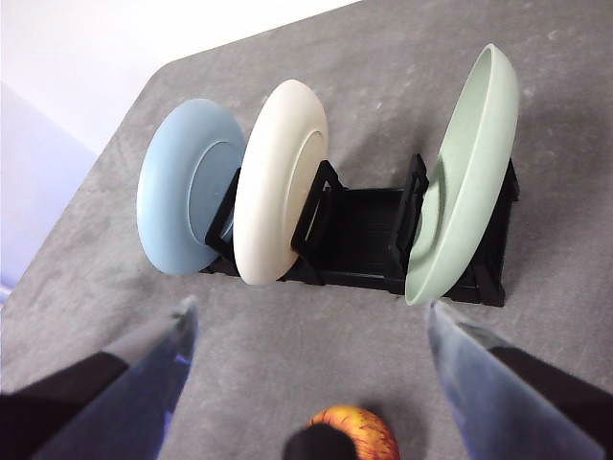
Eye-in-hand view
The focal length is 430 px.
**To centre the blue plate located at (x=182, y=187), which direction would be productive to pan, left or right?**
left

**Is the blue plate located at (x=182, y=187) most distant from the left or right edge of the photo?**
right

